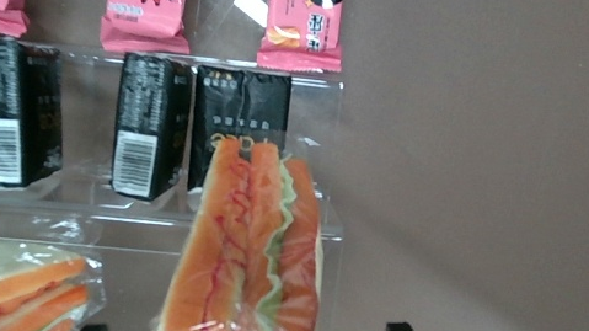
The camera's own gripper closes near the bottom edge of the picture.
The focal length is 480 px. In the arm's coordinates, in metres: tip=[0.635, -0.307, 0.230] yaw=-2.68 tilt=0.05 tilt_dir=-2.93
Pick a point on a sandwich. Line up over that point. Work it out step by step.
Sandwich: pixel (247, 283)
Going straight down, the gripper lands at: (252, 328)
Offset right in the picture ≈ -0.001 m
Offset up in the picture ≈ 0.014 m
Picture right, in the arm's axes = (cos(yaw), sin(yaw)) = (cos(-2.68), sin(-2.68)) = (-0.895, -0.445)
Picture up, in the arm's axes = (-sin(yaw), cos(yaw)) = (0.445, -0.895)
Move = offset right × picture right + offset up × picture up = -0.001 × (-0.895, -0.445) + 0.014 × (0.445, -0.895) = (0.007, -0.012) m
Goal = tip + move = (0.635, -0.307) + (0.007, -0.012) = (0.642, -0.319) m
Length of the move = √(0.007² + (-0.012)²) = 0.014 m
Already lined up (within 0.02 m)? 0.014 < 0.02, so yes
